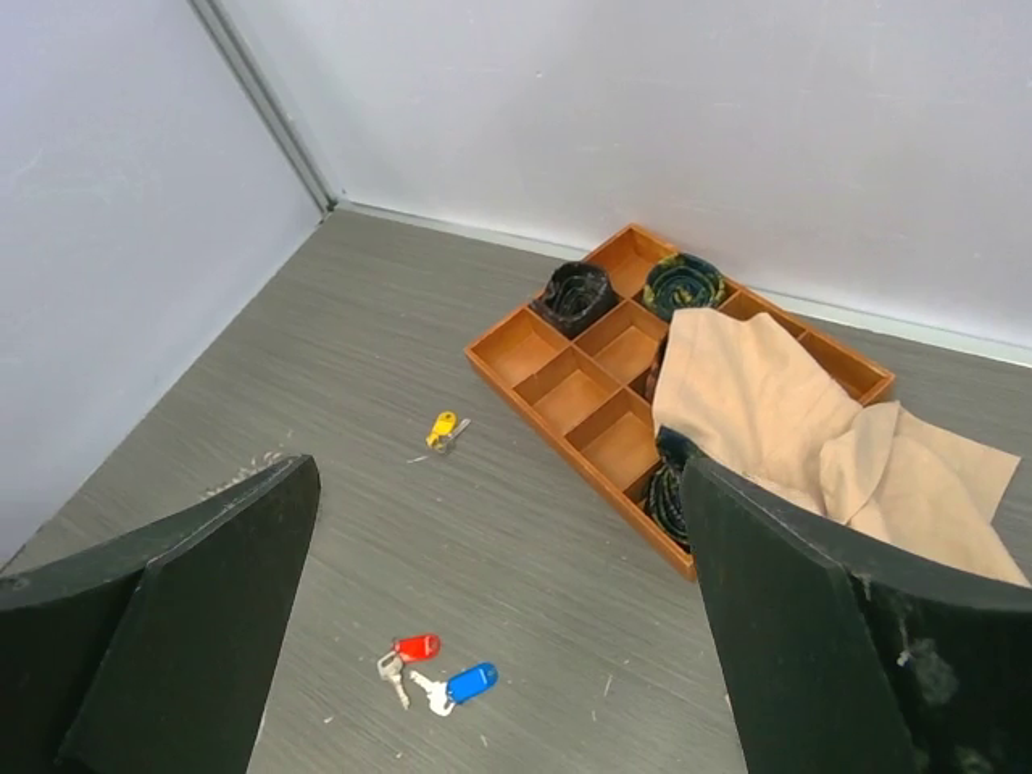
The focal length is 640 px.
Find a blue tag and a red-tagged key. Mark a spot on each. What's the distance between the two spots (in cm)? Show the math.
Blue tag: at (474, 681), depth ≈ 55.6 cm
Red-tagged key: at (413, 649), depth ≈ 58.8 cm
Difference across the image ≈ 6.1 cm
Depth difference = 58.8 - 55.6 = 3.2 cm
Total distance = √(difference across the image² + depth difference²) = √(6.1² + 3.2²) = 6.9 cm
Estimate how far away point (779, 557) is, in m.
0.098
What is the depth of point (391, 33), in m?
0.726
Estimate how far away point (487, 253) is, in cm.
88.2
